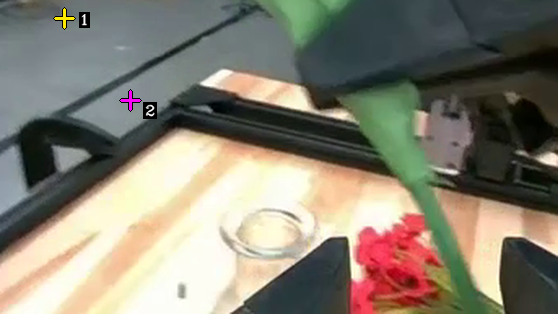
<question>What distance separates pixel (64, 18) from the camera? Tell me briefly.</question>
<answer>Roughly 3653 millimeters.</answer>
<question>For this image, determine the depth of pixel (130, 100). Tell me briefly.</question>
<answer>Maybe 2709 millimeters.</answer>
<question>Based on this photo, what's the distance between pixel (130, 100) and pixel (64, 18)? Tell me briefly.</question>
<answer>Somewhere around 1287 millimeters.</answer>
